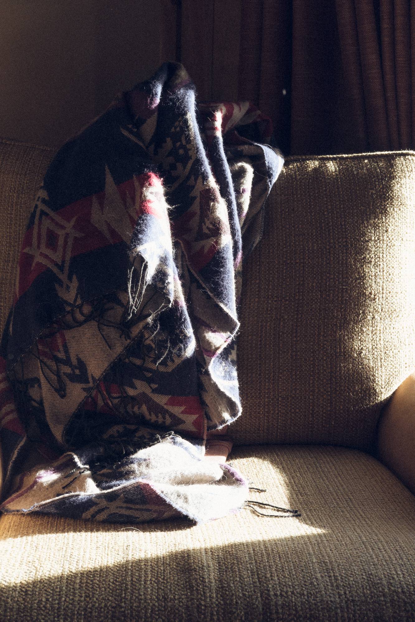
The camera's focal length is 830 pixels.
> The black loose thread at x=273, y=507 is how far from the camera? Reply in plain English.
The camera is 1.26 metres from the black loose thread at x=273, y=507.
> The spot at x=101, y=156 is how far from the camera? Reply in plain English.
The camera is 1.34 metres from the spot at x=101, y=156.
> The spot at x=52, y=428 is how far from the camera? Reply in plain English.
The camera is 1.33 metres from the spot at x=52, y=428.
